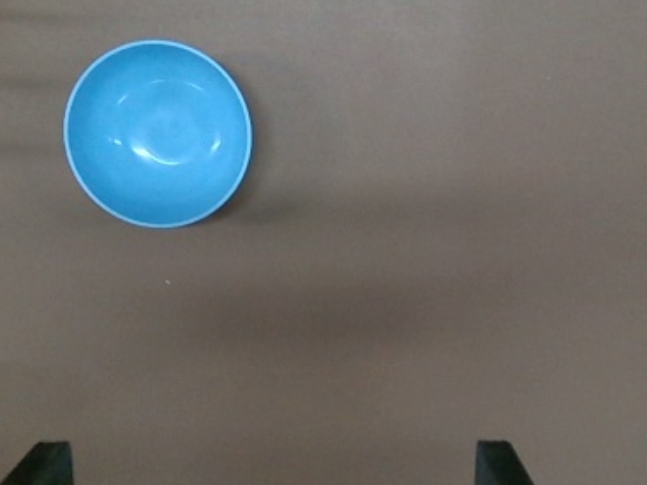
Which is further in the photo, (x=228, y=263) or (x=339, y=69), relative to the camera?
(x=228, y=263)

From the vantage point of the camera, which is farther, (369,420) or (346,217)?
(369,420)

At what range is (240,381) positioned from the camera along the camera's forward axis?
1.919ft

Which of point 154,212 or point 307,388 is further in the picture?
point 307,388

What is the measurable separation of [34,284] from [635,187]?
1.632 ft

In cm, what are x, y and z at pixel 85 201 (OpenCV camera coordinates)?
(-19.2, -3.3, 54.9)

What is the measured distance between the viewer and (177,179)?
0.529m

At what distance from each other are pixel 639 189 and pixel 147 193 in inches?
15.40

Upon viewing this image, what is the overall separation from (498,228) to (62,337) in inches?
14.64

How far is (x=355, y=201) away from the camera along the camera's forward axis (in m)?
0.550

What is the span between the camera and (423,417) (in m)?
0.593

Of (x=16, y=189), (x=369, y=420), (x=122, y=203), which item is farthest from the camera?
(x=369, y=420)

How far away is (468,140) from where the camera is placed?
539mm

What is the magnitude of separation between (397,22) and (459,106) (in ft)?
0.268

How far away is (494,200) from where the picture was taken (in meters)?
0.551

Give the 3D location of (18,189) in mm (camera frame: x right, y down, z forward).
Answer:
(-246, -43, 546)

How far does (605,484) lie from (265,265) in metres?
0.355

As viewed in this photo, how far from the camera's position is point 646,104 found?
534mm

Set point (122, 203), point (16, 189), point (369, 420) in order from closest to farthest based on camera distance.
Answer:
point (122, 203), point (16, 189), point (369, 420)

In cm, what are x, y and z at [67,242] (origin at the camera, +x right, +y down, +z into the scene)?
(-20.9, 0.0, 55.6)

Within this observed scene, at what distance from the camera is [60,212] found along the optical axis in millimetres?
551

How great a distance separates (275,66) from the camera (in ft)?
1.722

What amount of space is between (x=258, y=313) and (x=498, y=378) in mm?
210
